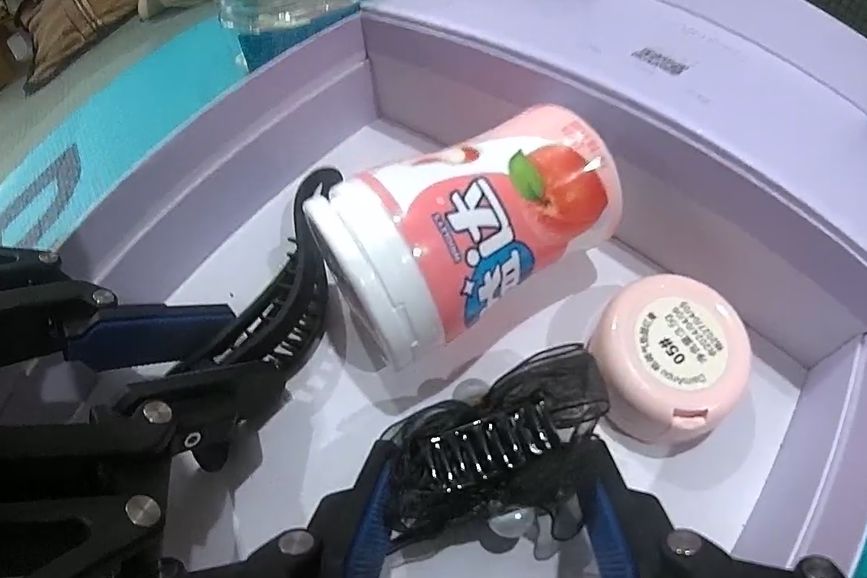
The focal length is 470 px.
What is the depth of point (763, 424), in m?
0.137
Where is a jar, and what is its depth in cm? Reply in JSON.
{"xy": [425, 239], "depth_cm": 10.6}
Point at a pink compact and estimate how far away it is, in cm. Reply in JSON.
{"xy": [673, 349], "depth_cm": 12.5}
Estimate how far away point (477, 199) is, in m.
0.113
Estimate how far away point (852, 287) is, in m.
0.110
